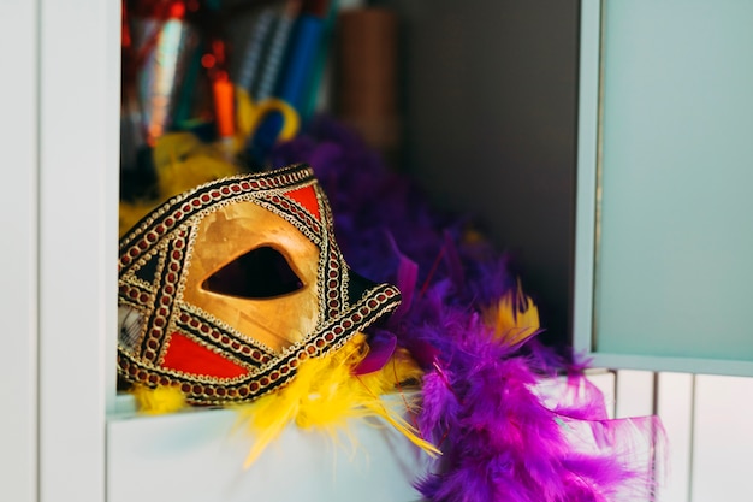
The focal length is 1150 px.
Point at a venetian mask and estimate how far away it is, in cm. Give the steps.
Location: (238, 288)
Edges: (118, 341), (337, 247)
Apparent size = sqrt((337 - 118)^2 + (341 - 247)^2) = 238 px
Actual size ≈ 13.0 cm
Distance = focal length * actual size / apparent size = 1150 * 13.0 / 238 = 62.8 cm
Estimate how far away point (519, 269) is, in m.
0.873
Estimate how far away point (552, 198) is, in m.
0.847
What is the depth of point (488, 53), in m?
0.945
